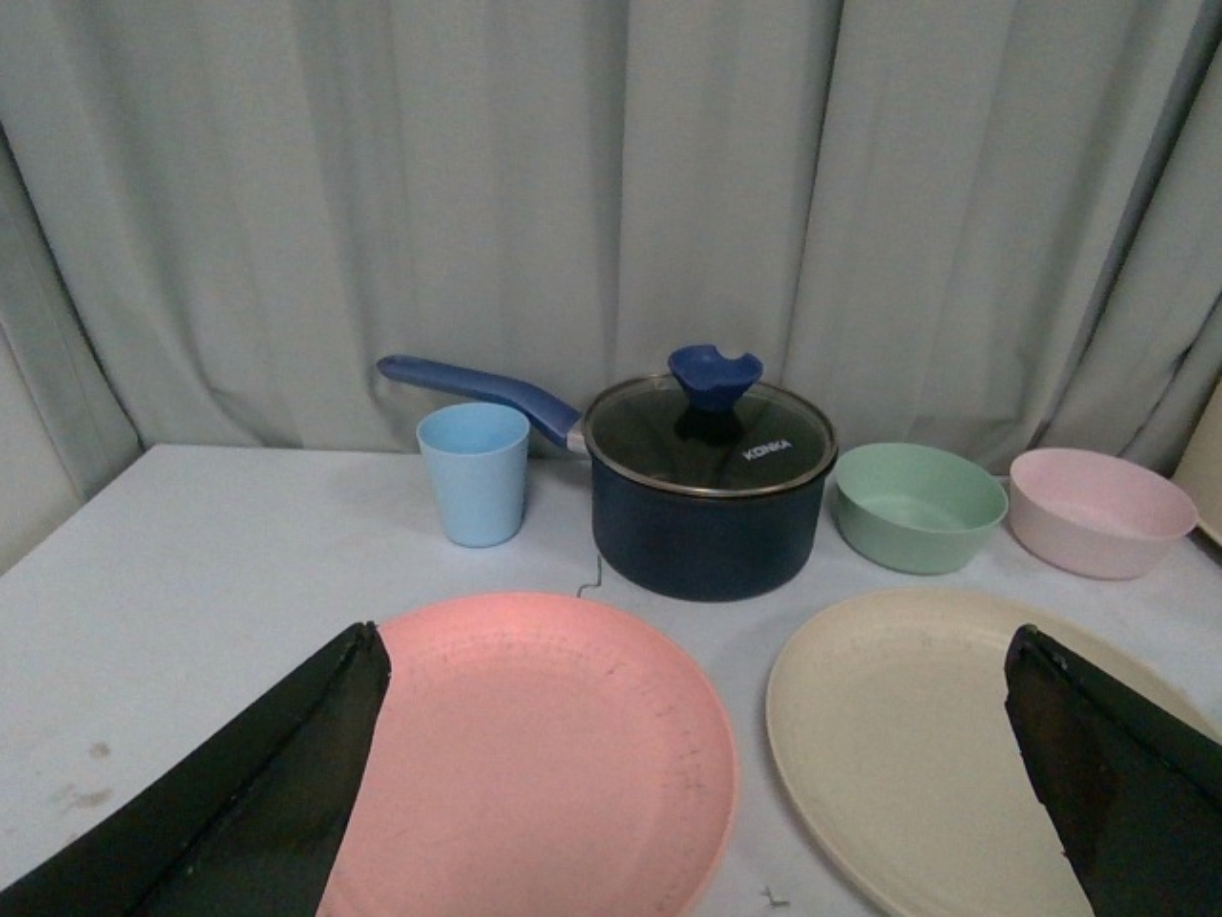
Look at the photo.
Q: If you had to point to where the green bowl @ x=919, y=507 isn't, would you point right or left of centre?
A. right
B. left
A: B
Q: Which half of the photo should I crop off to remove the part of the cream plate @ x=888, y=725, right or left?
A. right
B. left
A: A
